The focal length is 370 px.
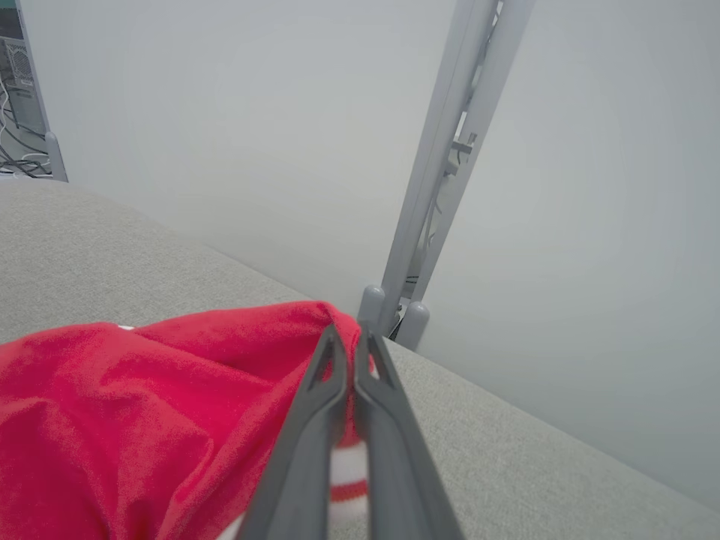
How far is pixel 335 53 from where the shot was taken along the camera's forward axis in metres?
0.519

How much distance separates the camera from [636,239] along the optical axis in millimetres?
434

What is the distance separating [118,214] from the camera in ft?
1.431

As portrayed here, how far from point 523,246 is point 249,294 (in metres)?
0.349

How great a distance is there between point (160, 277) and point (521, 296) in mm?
427

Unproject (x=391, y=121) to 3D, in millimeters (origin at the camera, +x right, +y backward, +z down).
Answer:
(41, -521, -202)

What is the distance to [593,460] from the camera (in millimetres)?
225

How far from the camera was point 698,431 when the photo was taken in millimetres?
473

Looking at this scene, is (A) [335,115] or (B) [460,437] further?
(A) [335,115]

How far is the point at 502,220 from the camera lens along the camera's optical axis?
470 mm

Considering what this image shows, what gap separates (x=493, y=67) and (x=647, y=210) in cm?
23.4

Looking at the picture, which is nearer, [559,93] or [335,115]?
[559,93]

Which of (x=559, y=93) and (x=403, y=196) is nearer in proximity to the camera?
(x=559, y=93)

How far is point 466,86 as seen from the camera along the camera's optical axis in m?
0.458

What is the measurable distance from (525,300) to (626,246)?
127 millimetres

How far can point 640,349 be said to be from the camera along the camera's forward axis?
481 mm

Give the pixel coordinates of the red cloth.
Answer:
(91,420)

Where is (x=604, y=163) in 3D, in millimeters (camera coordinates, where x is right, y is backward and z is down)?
(269, -421, -116)
